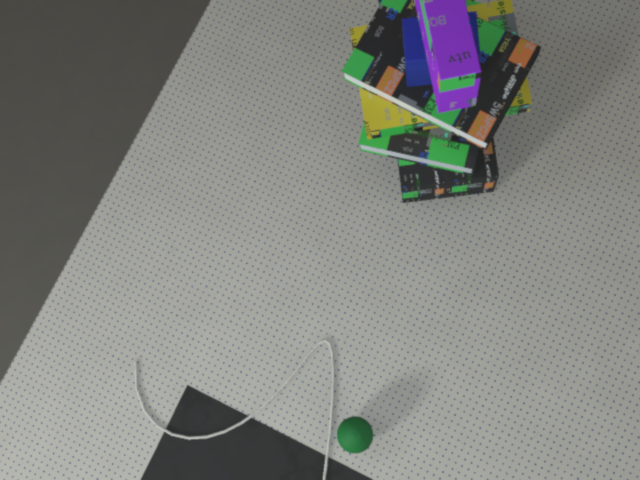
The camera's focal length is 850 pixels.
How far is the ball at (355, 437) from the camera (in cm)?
96.5
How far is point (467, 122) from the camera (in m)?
0.90
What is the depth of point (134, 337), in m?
1.07
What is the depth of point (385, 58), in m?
0.93
